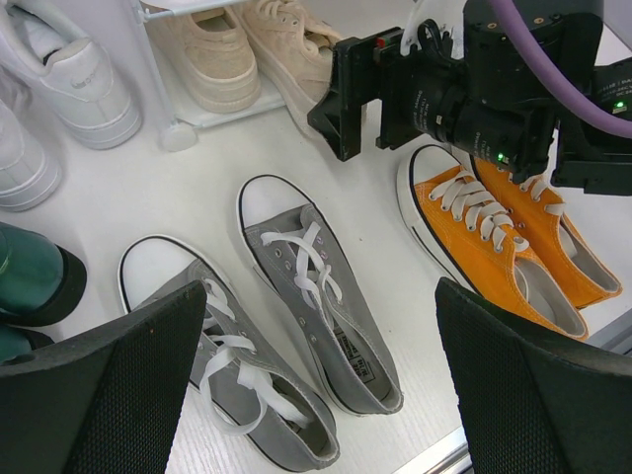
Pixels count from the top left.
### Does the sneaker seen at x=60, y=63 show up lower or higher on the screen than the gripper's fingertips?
Higher

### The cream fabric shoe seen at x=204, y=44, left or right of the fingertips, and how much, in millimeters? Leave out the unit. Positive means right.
-115

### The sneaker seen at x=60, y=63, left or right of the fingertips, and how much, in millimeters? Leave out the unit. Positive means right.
-221

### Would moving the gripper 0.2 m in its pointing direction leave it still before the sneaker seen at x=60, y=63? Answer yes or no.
Yes

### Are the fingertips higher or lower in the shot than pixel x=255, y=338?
Higher

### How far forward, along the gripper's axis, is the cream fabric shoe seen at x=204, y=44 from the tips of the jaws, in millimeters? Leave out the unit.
318

